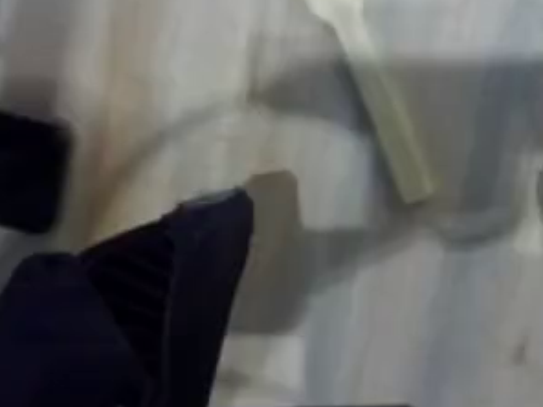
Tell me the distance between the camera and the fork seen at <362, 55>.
25.2 cm

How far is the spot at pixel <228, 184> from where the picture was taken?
27.8 cm

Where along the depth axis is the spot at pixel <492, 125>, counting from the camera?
24.4 cm

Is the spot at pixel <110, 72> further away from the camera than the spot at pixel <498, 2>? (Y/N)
Y

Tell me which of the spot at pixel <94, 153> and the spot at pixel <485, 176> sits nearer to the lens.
The spot at pixel <485, 176>

